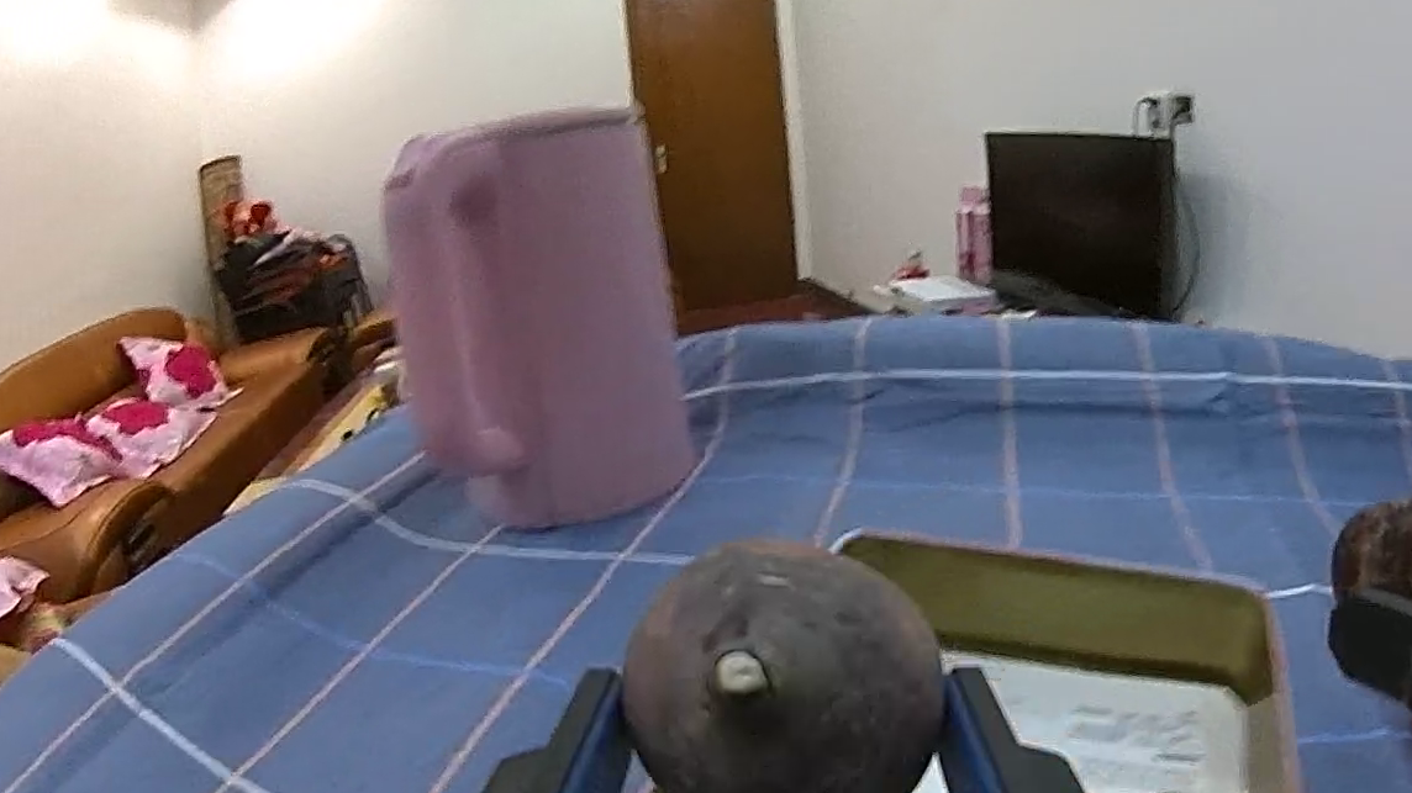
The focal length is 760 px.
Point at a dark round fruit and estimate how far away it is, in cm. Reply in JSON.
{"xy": [779, 673], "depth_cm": 9.4}
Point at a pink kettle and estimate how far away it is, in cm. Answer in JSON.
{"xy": [526, 244], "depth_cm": 32.7}
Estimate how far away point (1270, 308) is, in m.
1.318
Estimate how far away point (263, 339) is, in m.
3.162
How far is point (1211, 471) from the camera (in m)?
0.369
